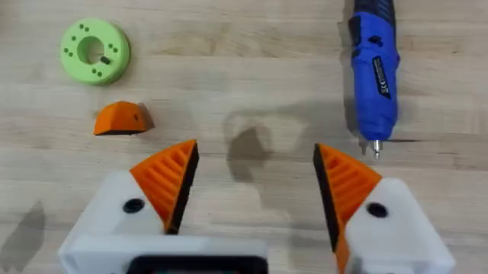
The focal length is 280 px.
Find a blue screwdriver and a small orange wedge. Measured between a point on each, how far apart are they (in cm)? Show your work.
Blue screwdriver: at (374, 65), depth ≈ 32.3 cm
Small orange wedge: at (119, 119), depth ≈ 32.1 cm
Offset across the image ≈ 30.1 cm
Depth offset = 32.3 − 32.1 = 0.2 cm
Total distance = √(offset across the image² + depth offset²) = √(30.1² + 0.2²) = 30.1 cm
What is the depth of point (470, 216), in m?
0.355
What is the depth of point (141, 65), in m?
0.386
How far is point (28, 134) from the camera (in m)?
0.398
